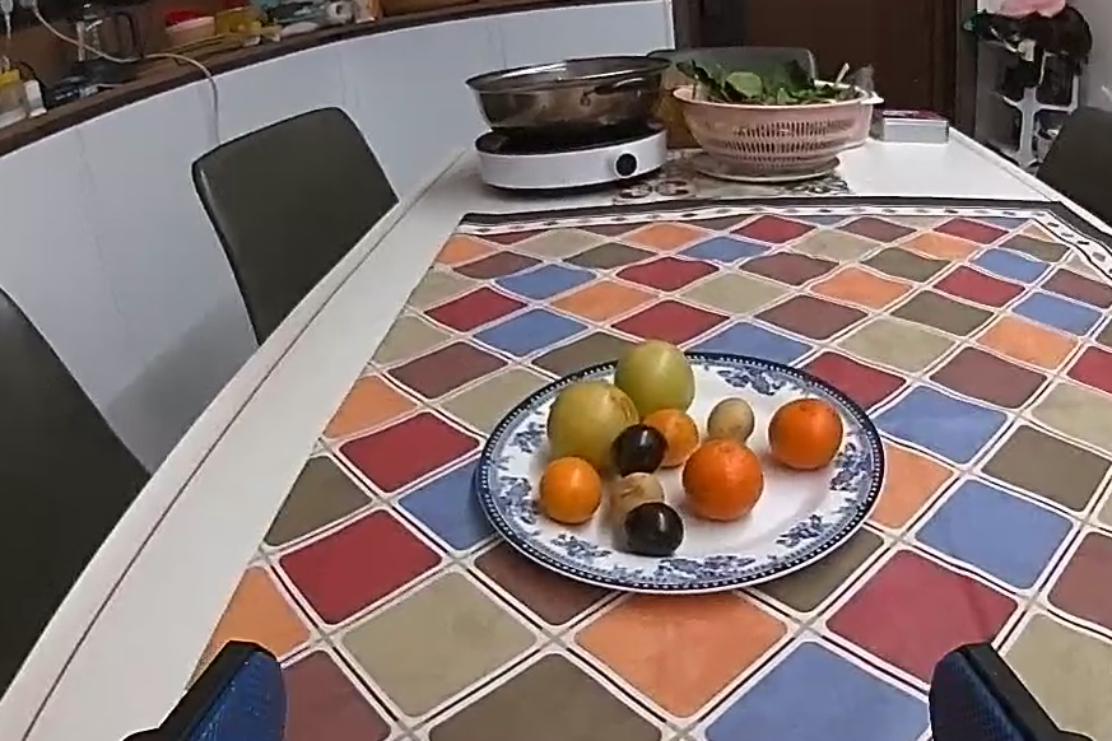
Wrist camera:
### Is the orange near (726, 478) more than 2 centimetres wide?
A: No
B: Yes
B: Yes

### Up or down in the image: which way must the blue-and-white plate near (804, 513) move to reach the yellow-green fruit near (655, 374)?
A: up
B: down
A: up

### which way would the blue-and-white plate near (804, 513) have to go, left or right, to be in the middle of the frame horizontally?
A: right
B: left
B: left

